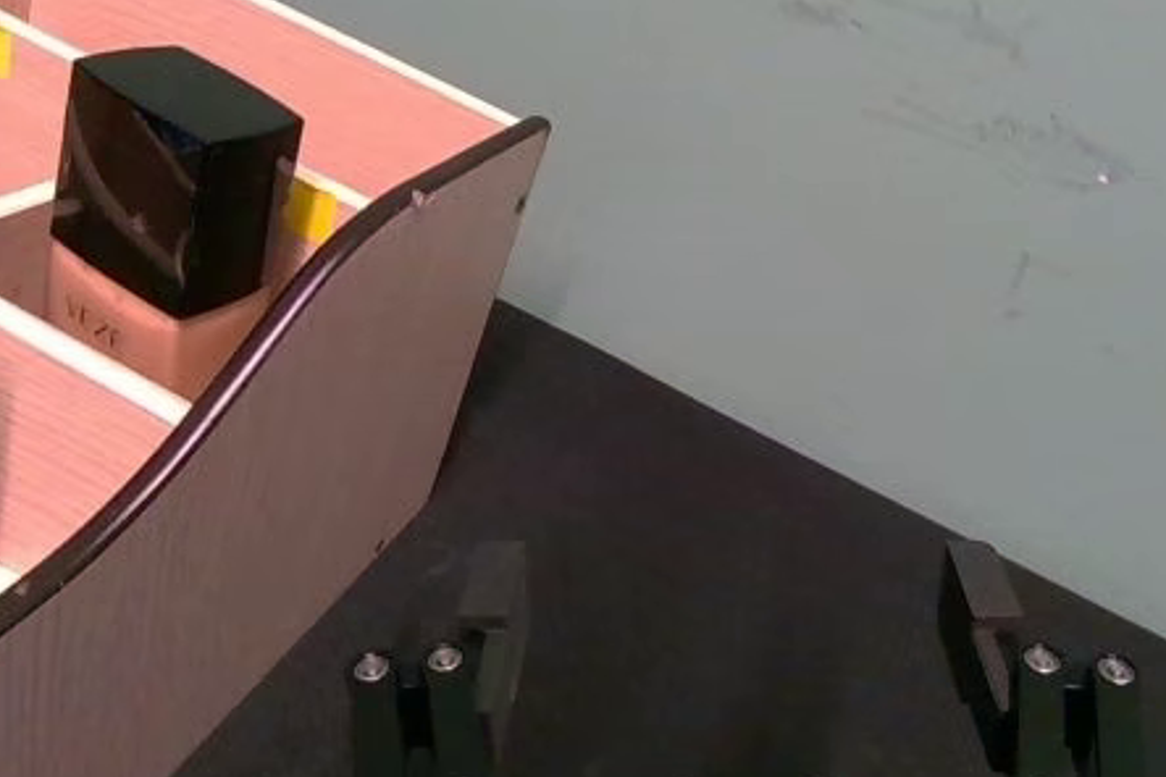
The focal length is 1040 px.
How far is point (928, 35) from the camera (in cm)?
37.0
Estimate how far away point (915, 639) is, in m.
0.354
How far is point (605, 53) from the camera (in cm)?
41.1
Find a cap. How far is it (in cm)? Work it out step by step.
Location: (177, 161)
Opposite edges: (135, 291), (199, 59)
Size in pixels = sqrt((199 - 135)**2 + (291 - 59)**2) = 241 px
Physical size ~ 4.8 cm
Distance from the camera = focal length * physical size / size in pixels = 1040 * 4.8 / 241 = 20.7 cm
